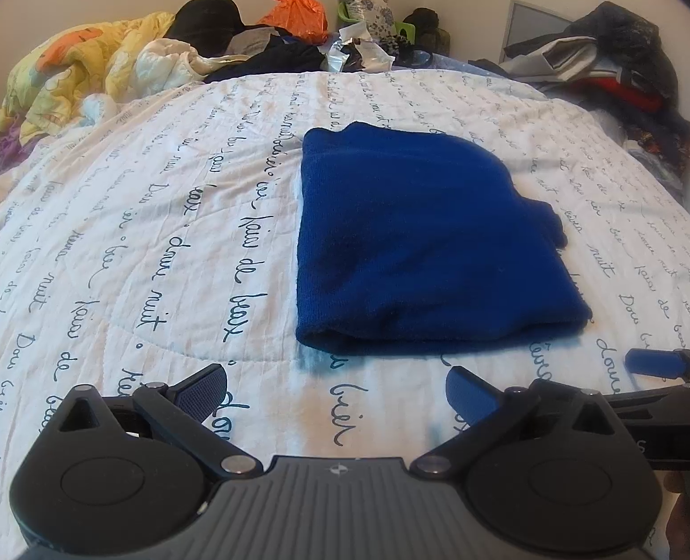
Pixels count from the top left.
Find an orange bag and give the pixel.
column 294, row 13
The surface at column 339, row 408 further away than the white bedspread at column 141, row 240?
no
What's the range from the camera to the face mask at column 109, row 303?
The camera can't see the face mask from here.
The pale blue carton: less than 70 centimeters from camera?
I don't see a pale blue carton.
